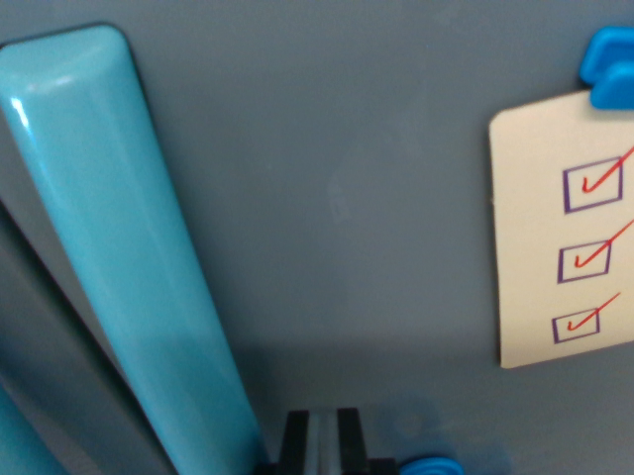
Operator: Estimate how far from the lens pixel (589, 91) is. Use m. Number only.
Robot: 0.119
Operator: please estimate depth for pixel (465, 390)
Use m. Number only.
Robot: 0.177
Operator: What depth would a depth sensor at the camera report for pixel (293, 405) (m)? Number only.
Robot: 0.173
